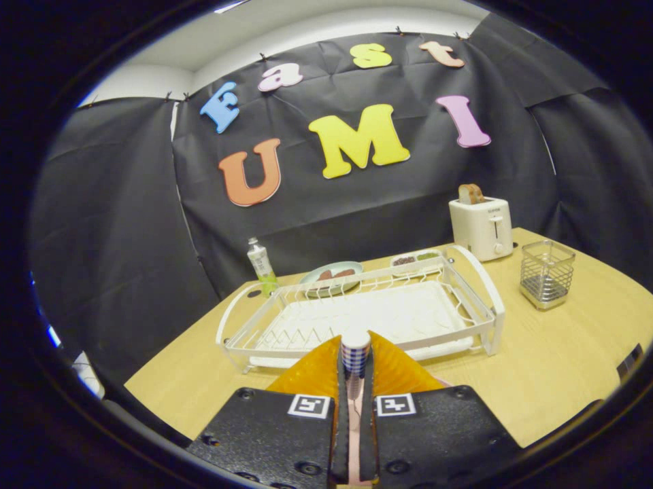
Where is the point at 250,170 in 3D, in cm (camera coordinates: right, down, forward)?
(-34.6, -37.6, 88.3)

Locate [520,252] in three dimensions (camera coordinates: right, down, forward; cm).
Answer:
(54.1, 2.4, 43.5)

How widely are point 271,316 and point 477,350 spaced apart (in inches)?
18.15

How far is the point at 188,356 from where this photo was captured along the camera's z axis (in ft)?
1.252

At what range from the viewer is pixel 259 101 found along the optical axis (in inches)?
31.16

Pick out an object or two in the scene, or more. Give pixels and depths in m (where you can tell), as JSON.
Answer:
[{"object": "plate", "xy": [335, 278]}, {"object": "small tray", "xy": [416, 257]}, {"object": "white toaster", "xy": [481, 228], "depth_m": 0.444}, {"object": "spoon", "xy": [354, 350]}, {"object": "metal mesh basket", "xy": [547, 274]}, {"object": "small green bottle", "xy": [261, 267], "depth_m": 0.658}]

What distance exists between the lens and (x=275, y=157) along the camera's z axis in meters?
0.849

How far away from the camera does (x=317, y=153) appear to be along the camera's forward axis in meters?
0.817

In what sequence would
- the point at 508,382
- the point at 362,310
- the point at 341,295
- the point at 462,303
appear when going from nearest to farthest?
the point at 508,382, the point at 462,303, the point at 362,310, the point at 341,295

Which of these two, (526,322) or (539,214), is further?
(539,214)

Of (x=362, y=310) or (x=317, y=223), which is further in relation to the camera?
(x=317, y=223)

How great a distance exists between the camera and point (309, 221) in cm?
89.1

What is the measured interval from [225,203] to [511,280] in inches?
43.69

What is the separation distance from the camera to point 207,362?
0.356m

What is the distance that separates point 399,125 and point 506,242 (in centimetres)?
65.6

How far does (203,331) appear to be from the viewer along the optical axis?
51.9cm

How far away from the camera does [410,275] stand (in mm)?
536

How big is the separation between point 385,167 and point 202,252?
97.1cm
